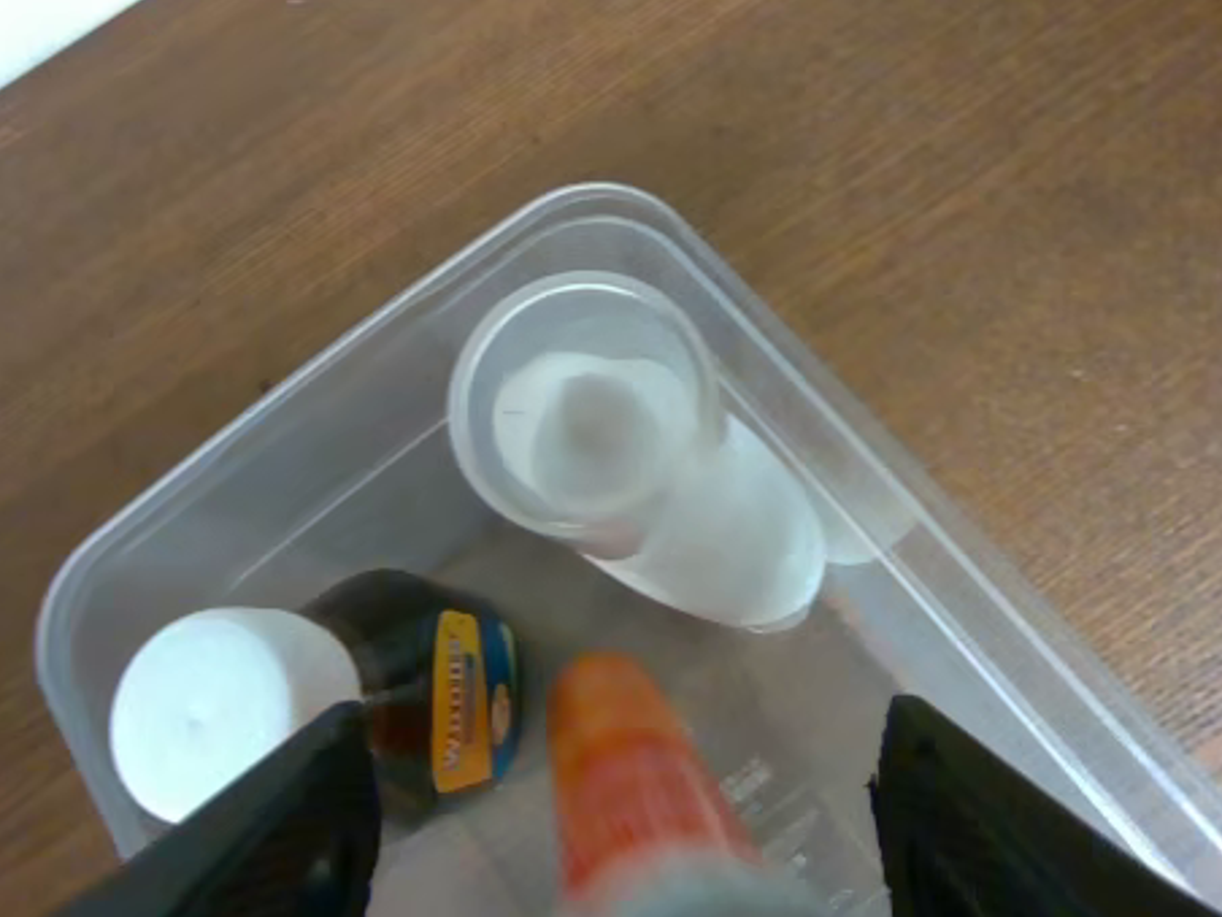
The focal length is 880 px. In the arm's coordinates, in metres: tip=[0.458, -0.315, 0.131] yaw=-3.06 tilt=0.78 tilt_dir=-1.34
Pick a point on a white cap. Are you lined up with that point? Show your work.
White cap: pixel (244, 669)
Where the gripper would land if lowered vertically: (710, 734)
Gap right in the picture ≈ -0.058 m
Gap up in the picture ≈ 0.010 m
Picture right, in the arm's axes = (cos(yaw), sin(yaw)) = (cos(-3.06), sin(-3.06)) = (-0.997, -0.082)
Picture up, in the arm's axes = (-sin(yaw), cos(yaw)) = (0.082, -0.997)
Move = gap right × picture right + gap up × picture up = -0.058 × (-0.997, -0.082) + 0.010 × (0.082, -0.997) = (0.059, -0.005) m
Target = tip + move = (0.458, -0.315) + (0.059, -0.005) = (0.517, -0.320) m
Distance to move = √(0.059² + (-0.005)²) = 0.059 m
Lined up (within 0.02 m)? 0.059 ≥ 0.02, so no
